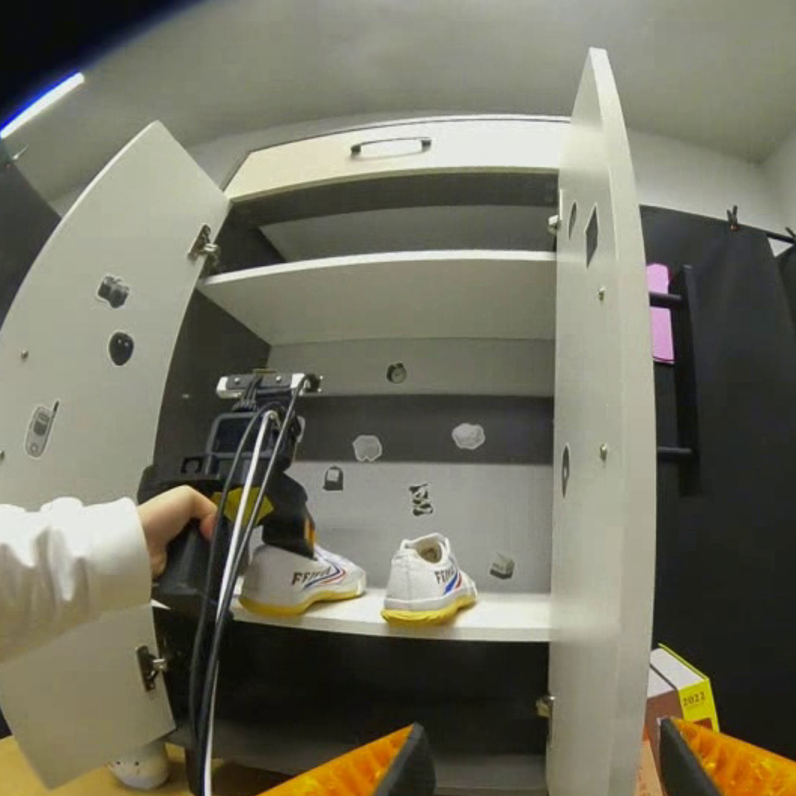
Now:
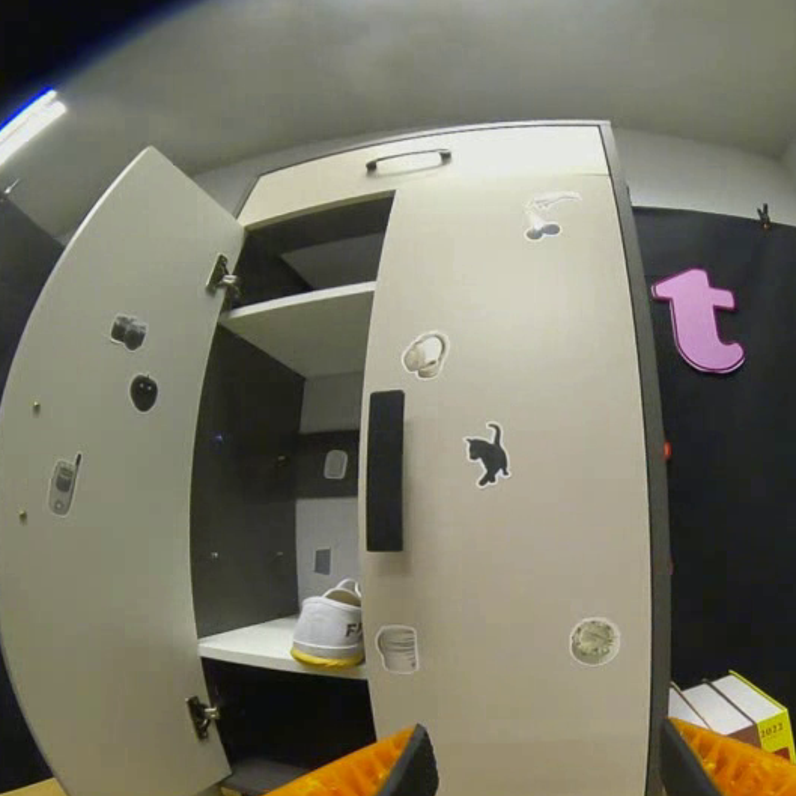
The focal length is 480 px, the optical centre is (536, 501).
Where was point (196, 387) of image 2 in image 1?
[169, 346]
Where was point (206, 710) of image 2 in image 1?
[155, 661]
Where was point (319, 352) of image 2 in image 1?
[288, 321]
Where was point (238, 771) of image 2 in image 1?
[183, 725]
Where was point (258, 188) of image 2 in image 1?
[246, 164]
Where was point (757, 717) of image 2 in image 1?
[680, 684]
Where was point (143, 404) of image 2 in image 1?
[119, 358]
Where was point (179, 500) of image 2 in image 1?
[146, 453]
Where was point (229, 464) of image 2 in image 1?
[194, 423]
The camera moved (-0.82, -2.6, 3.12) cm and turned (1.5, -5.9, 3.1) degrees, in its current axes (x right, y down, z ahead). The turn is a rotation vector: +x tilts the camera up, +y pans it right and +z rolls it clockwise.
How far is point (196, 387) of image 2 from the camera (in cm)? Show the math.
In image 1: (169, 346)
Lens distortion: too large to triangulate
Depth ~ 43.5 cm
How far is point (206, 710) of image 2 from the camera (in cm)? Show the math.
In image 1: (155, 661)
Lens distortion: too large to triangulate
Depth ~ 40.0 cm
